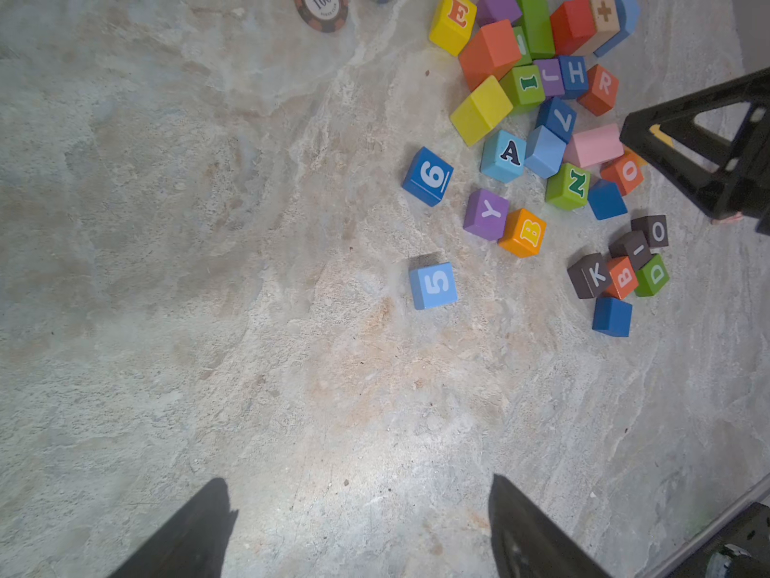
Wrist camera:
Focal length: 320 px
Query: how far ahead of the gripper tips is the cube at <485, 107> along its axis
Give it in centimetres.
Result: 21.9
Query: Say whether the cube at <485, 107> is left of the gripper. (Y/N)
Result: N
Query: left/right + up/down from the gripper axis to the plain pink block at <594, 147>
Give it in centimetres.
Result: 21.4 to the right, 7.4 up
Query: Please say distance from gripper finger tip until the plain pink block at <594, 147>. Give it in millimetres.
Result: 346
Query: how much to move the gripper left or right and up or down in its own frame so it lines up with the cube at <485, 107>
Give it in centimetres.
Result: 9.4 to the right, 10.2 up
